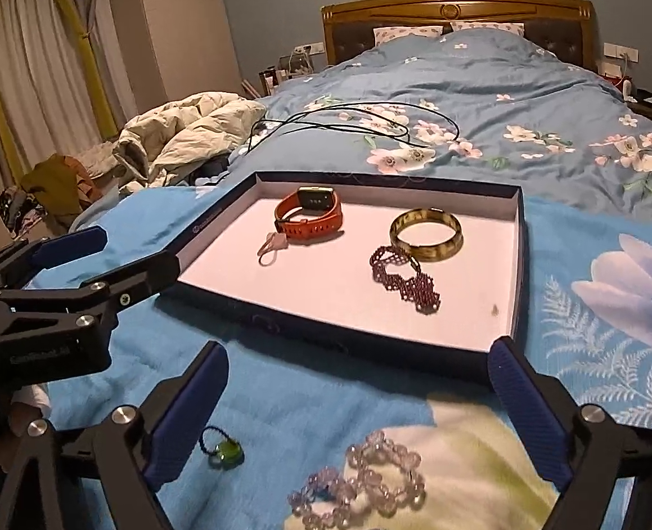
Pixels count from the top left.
(1) Say the depth of point 384,400. (in centimeters) Round it.
Solution: From where the picture was taken, point 384,400 is about 19 centimetres away.
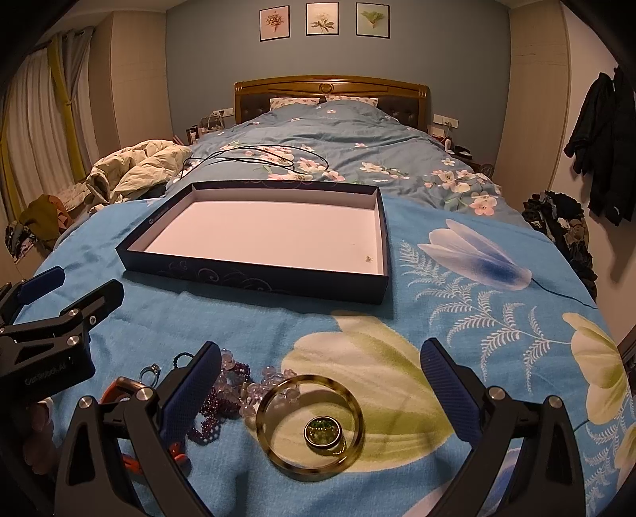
(2) Say the depth of point 194,437. (in centimeters) Round it.
Solution: From where the picture was taken, point 194,437 is about 12 centimetres away.
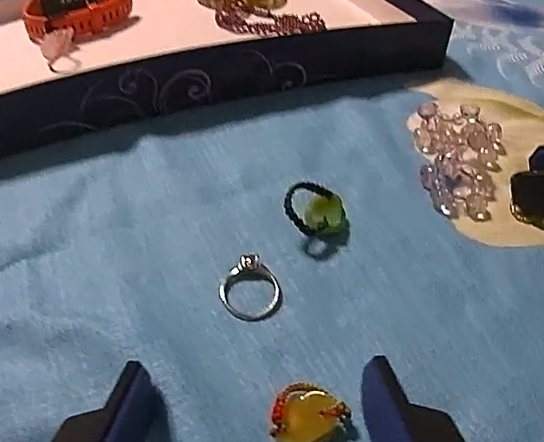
(3) Say the depth of point 234,60. (in centimeters) Round it.
Solution: From where the picture was taken, point 234,60 is about 22 centimetres away.
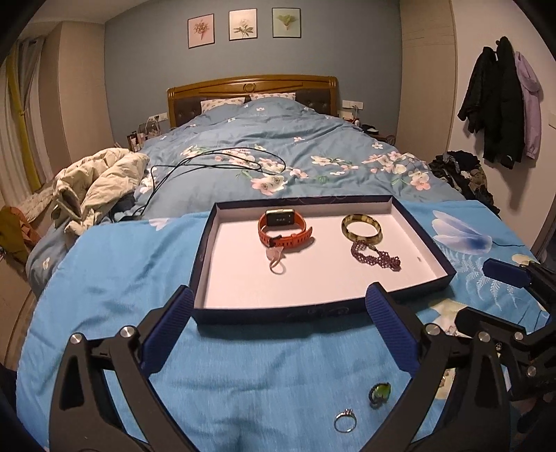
(4) Say the depth of point 277,99. (in centimeters) Round it.
Solution: From where the picture was taken, point 277,99 is about 175 centimetres away.
